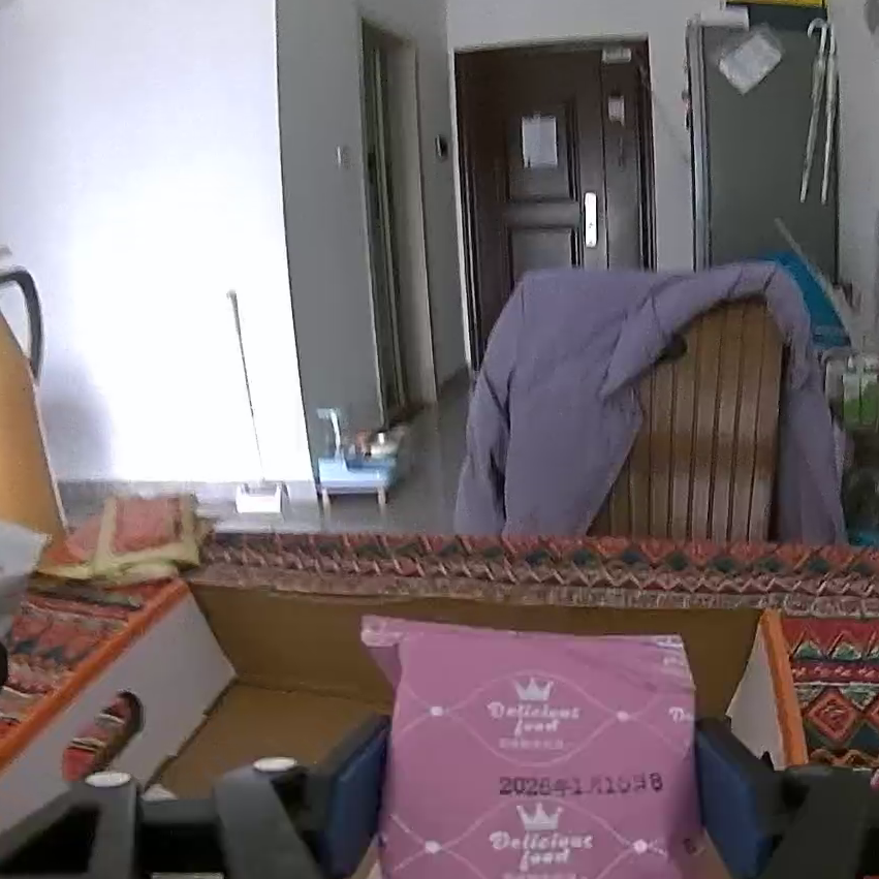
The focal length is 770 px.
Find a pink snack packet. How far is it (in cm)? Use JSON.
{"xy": [538, 810], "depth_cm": 12.0}
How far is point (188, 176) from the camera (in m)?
2.403
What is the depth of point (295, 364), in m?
2.676
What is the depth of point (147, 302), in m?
2.634
